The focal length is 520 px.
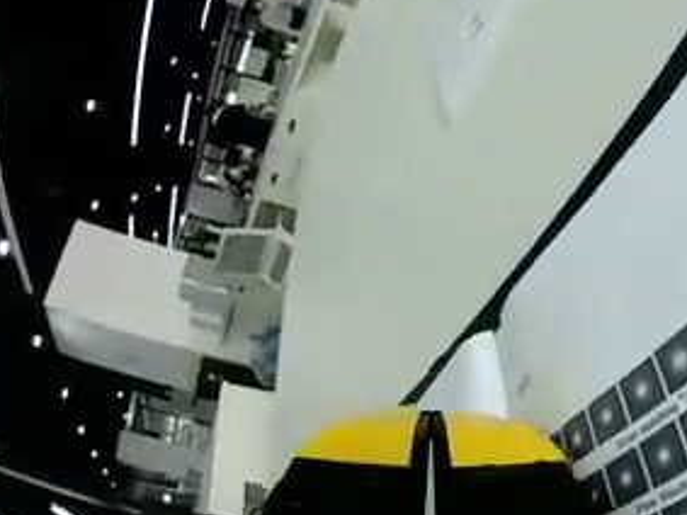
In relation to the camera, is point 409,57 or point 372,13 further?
point 372,13

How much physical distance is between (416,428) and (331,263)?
323mm

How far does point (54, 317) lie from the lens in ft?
13.18

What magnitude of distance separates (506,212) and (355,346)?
6.37 inches

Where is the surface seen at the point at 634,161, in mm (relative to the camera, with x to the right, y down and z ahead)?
(56, -18, 87)

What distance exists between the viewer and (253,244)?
3172mm

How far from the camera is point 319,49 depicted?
2625mm

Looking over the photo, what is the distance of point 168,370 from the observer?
13.693 feet

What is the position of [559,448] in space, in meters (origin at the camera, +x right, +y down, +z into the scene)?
(0.040, 0.039, 0.089)

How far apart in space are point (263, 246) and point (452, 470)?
312.5 centimetres

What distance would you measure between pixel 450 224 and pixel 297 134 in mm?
2386

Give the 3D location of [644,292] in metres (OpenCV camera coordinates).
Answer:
(0.051, 0.007, 0.077)

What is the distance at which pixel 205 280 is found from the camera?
370.8cm

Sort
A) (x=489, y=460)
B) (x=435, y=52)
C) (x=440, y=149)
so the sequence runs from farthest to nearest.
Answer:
(x=435, y=52)
(x=440, y=149)
(x=489, y=460)

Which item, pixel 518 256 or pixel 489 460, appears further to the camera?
pixel 518 256

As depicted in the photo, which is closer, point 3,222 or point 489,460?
point 489,460

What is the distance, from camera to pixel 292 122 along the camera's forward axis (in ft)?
8.16

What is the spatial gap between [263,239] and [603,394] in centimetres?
309.9

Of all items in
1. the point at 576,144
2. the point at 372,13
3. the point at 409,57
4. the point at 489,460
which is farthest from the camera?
the point at 372,13

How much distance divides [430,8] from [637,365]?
300 mm

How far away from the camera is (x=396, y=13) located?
1.387 feet

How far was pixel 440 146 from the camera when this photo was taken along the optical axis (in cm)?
23.2

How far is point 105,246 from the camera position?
4335mm
